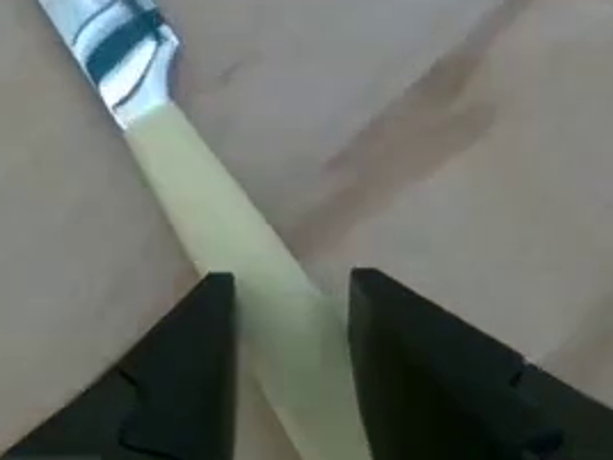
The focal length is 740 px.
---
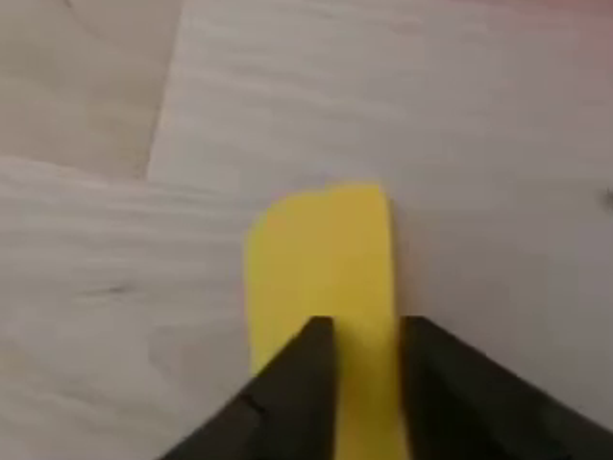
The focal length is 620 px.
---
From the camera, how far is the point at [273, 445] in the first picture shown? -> around 11.2 cm
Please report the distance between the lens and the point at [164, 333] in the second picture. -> around 12.7 cm
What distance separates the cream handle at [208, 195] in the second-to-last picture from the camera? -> around 11.0 cm
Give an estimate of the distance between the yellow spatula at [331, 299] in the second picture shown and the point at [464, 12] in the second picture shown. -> around 6.2 cm
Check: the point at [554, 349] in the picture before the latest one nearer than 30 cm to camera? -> yes
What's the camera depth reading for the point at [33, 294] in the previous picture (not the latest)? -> around 10.9 cm
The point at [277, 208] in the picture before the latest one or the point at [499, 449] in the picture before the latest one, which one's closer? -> the point at [499, 449] in the picture before the latest one
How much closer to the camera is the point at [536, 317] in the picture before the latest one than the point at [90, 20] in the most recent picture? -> 2.1 cm
